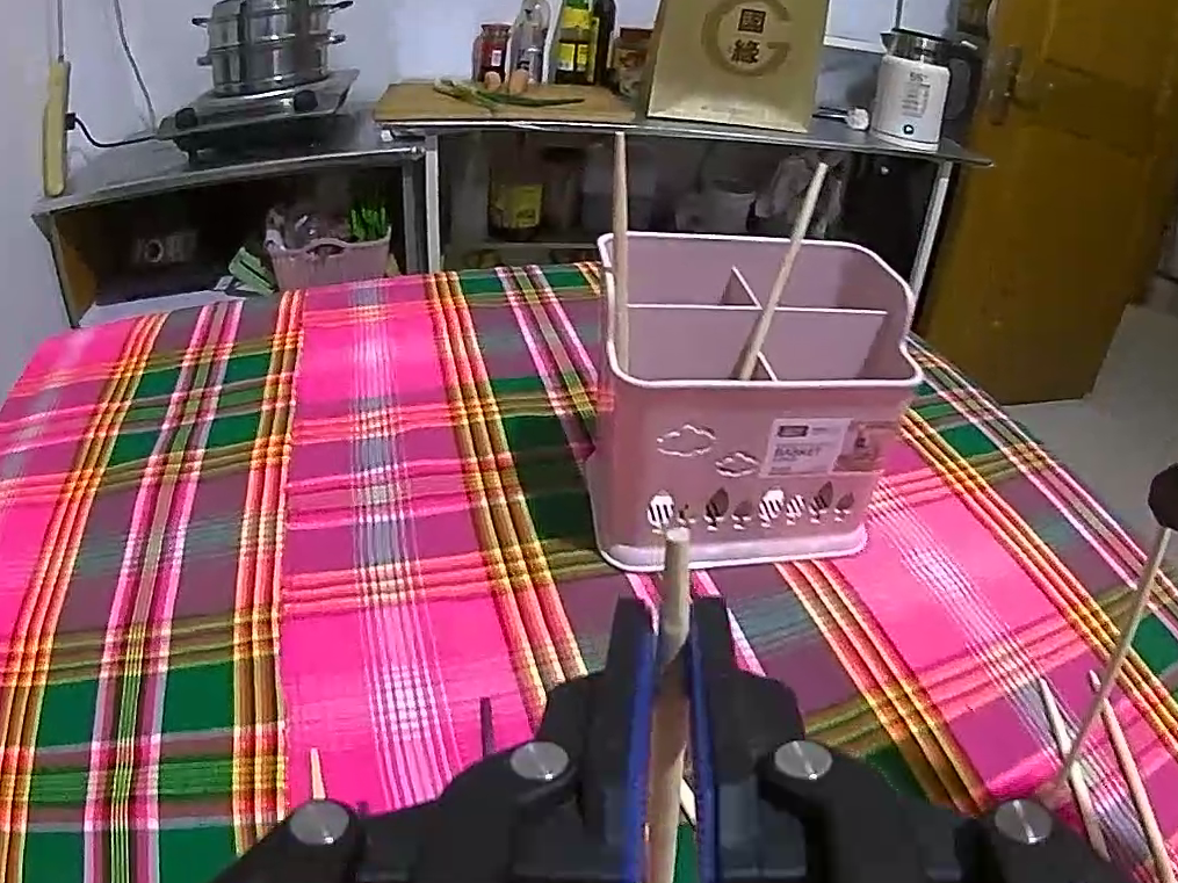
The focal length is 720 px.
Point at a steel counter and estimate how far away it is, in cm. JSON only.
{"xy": [233, 173], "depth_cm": 93.6}
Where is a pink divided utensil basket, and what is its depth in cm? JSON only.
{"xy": [758, 440], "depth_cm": 32.1}
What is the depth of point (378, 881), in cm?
6.0
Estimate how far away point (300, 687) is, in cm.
26.8
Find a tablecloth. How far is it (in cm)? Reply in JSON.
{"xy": [209, 508], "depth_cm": 34.3}
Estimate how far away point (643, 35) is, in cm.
138.9
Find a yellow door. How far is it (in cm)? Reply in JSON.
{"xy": [1072, 23], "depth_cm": 124.2}
